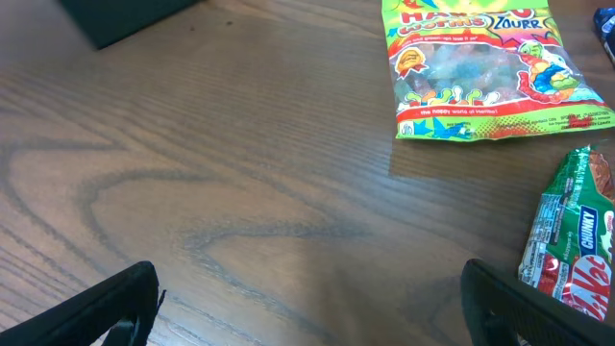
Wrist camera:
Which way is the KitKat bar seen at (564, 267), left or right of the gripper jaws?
right

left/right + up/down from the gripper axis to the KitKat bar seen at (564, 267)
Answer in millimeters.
right 130, then down 37

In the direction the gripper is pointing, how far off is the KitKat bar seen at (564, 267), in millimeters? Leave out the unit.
50

